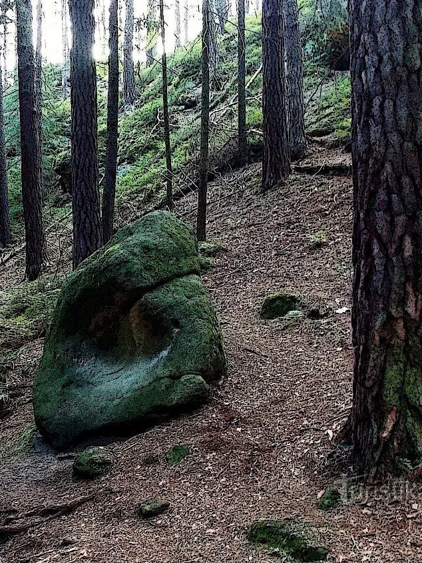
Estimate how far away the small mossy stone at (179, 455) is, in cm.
599.2
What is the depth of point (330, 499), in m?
4.449
